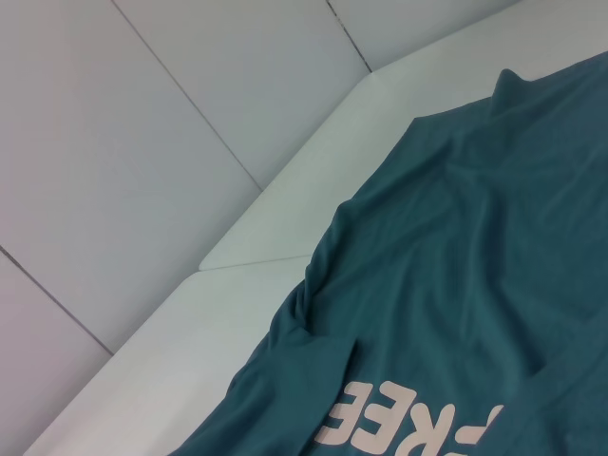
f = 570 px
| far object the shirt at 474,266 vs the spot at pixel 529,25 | The spot at pixel 529,25. |
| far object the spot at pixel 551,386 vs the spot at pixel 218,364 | The spot at pixel 218,364. |
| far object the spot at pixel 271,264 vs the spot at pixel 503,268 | The spot at pixel 271,264. |
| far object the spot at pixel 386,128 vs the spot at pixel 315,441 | The spot at pixel 386,128. |
